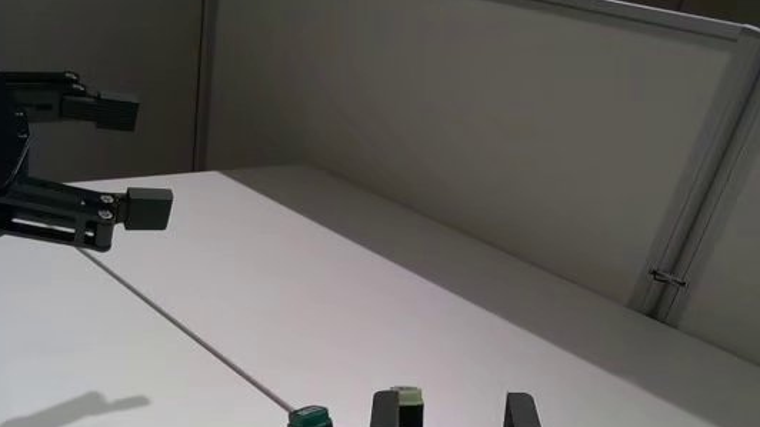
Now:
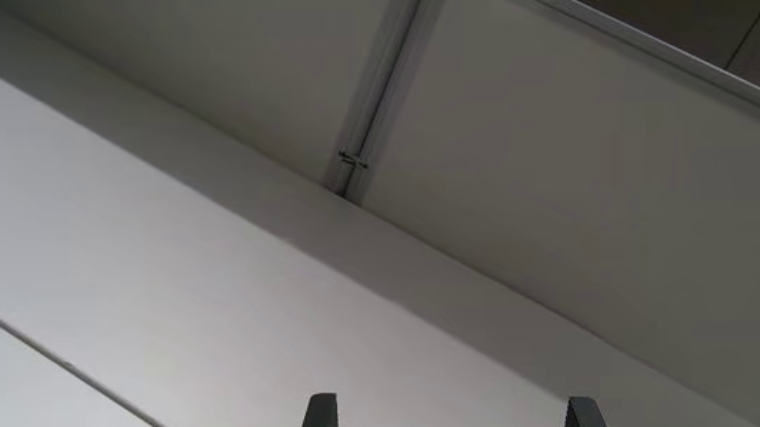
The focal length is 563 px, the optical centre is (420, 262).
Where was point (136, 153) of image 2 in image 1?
[454, 290]
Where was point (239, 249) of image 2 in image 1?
[588, 394]
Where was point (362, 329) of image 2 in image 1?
out of view
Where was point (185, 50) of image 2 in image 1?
[475, 181]
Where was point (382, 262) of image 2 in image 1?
[734, 399]
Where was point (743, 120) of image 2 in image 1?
out of view
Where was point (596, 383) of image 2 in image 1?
out of view
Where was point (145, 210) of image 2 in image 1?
[487, 355]
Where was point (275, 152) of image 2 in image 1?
[571, 273]
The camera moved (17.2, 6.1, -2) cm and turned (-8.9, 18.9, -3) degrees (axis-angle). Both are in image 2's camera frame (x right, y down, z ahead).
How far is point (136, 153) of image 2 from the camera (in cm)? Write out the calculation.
Match in image 1: (454, 290)
Lens distortion: small
Without the rotation = (454, 290) rotated by (8.9, -18.9, 3) degrees = (265, 198)
Parallax in x = 265 - 136 = 129 px
Pixels from centre = 265 - 420 = -155 px
Depth = (focal length * move right - pixels from centre * move ahead) / parallax = (563 * 17.2 - (-155) * (-2)) / 129 = (9683.6 - 310) / 129 = 9373.6 / 129 = 72.7 cm
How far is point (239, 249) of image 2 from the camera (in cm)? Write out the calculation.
Match in image 1: (588, 394)
Lens distortion: small
Without the rotation = (588, 394) rotated by (8.9, -18.9, 3) degrees = (391, 304)
Parallax in x = 391 - 239 = 152 px
Pixels from centre = 391 - 420 = -29 px
Depth = (focal length * move right - pixels from centre * move ahead) / parallax = (563 * 17.2 - (-29) * (-2)) / 152 = (9683.6 - 58) / 152 = 9625.6 / 152 = 63.3 cm
